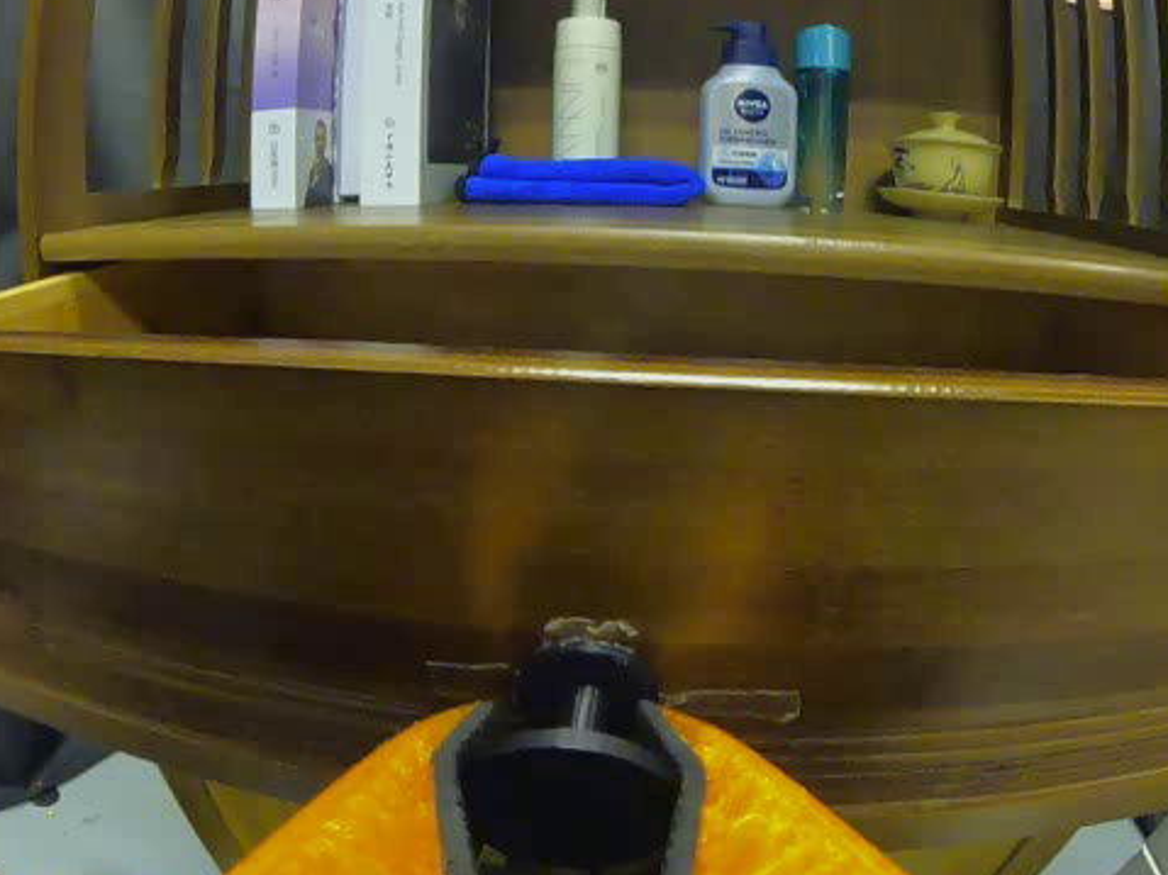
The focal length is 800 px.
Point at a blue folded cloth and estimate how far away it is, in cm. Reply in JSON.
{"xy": [584, 184], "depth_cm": 43.1}
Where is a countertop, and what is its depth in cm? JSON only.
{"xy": [1083, 262], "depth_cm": 24.6}
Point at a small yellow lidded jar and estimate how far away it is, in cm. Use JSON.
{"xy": [944, 159], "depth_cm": 46.1}
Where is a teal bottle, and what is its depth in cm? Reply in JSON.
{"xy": [822, 115], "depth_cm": 46.1}
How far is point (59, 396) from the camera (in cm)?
14.5
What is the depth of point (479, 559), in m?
0.149
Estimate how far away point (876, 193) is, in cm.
55.2
